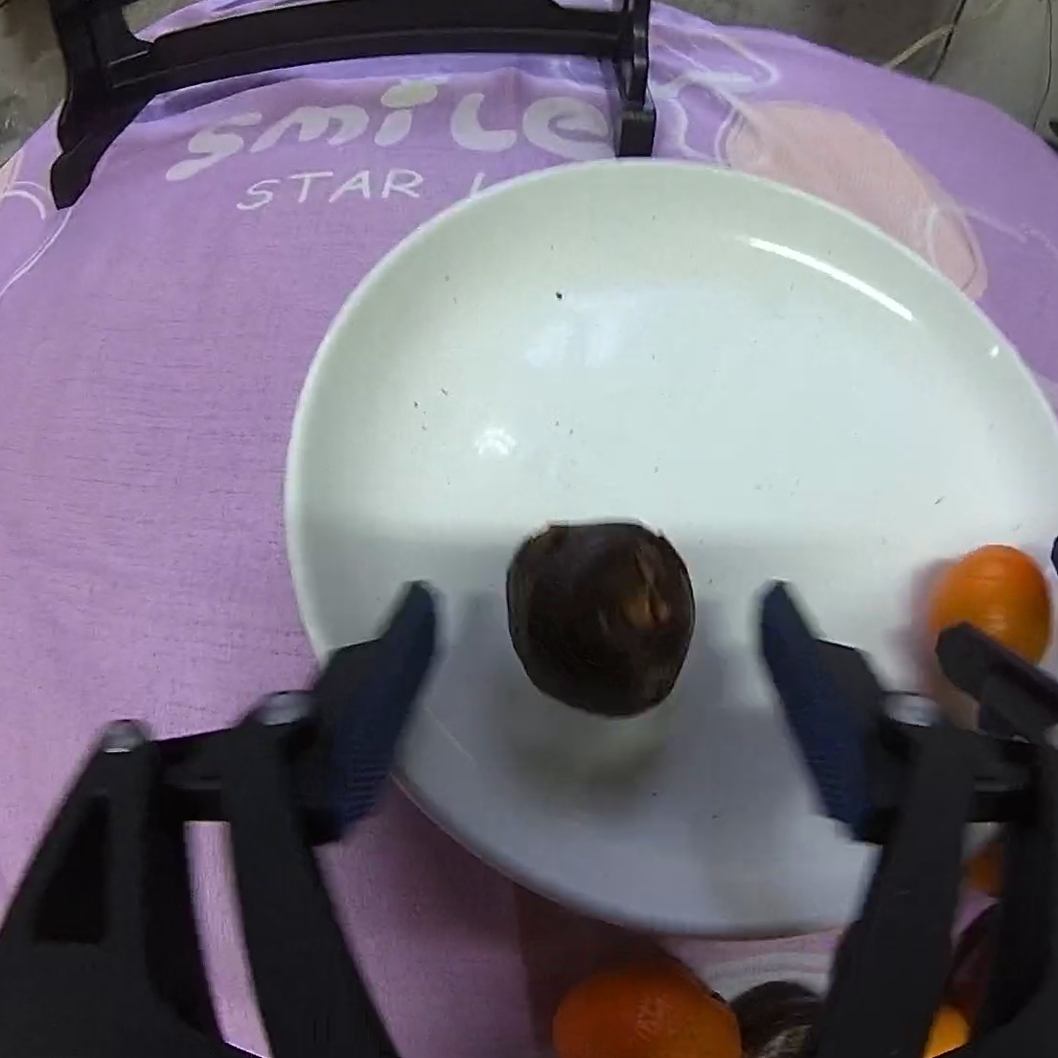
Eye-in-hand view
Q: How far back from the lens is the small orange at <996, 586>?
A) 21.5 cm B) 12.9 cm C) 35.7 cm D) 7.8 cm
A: B)
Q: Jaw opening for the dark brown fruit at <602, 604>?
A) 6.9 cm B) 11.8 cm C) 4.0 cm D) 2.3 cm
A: C)
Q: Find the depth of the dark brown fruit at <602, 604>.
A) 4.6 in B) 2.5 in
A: A)
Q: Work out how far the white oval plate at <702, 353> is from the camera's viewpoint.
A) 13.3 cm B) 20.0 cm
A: B)
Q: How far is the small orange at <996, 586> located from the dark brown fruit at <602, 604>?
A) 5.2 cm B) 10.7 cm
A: B)
